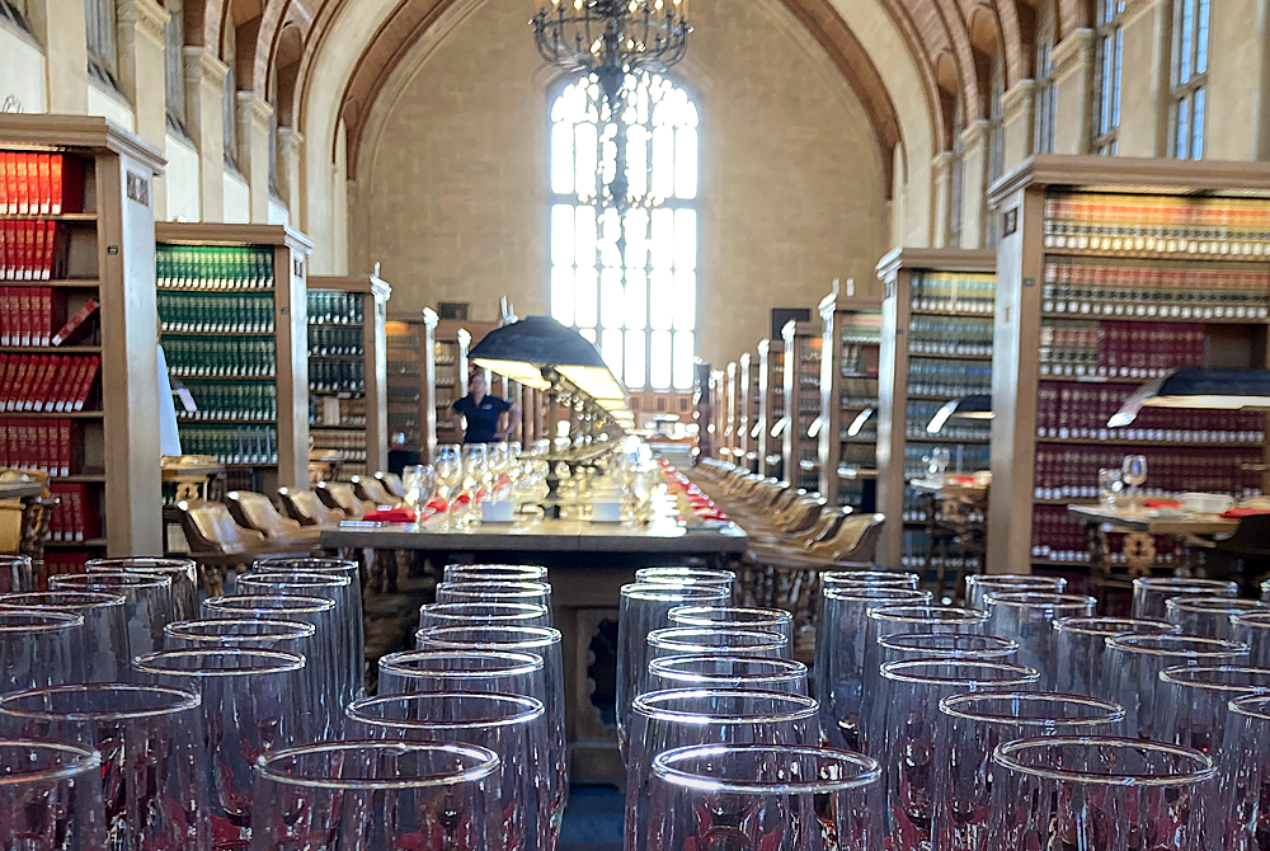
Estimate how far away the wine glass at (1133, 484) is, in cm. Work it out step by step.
Edges: (1140, 454), (1133, 510)
Physical size ≈ 31.5 cm
Apparent size = √((1140 - 1133)² + (510 - 454)²) = 56 px
Focal length ≈ 1070 px
Distance = focal length · physical size / apparent size = 1070 · 31.5 / 56 = 601.9 cm
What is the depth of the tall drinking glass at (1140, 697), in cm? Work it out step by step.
Edges: (1104, 663), (1247, 663)
Physical size ≈ 17.2 cm
Apparent size = 1247 - 1104 = 143 px
Distance = focal length · physical size / apparent size = 1070 · 17.2 / 143 = 128.7 cm
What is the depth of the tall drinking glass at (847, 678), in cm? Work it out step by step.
Edges: (910, 589), (832, 746)
Physical size ≈ 24.9 cm
Apparent size = √((910 - 832)² + (746 - 589)²) = 175 px
Distance = focal length · physical size / apparent size = 1070 · 24.9 / 175 = 152.2 cm
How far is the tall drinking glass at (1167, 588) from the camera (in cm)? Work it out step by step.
Edges: (1132, 594), (1236, 596)
Physical size ≈ 20.4 cm
Apparent size = √((1236 - 1132)² + (596 - 594)²) = 104 px
Distance = focal length · physical size / apparent size = 1070 · 20.4 / 104 = 209.9 cm
